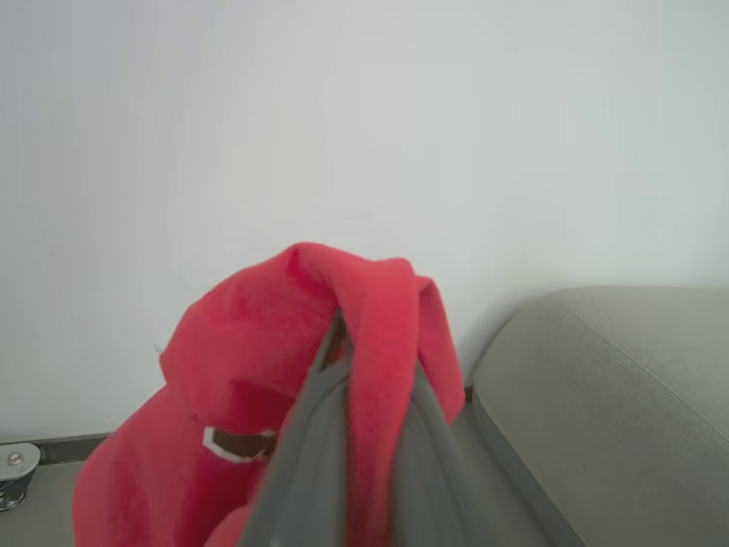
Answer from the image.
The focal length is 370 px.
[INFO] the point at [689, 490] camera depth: 0.38 metres
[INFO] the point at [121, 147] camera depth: 0.34 metres
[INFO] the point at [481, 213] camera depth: 0.52 metres
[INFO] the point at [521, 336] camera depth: 0.60 metres
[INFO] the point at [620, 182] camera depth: 0.58 metres
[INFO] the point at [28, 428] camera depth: 0.47 metres
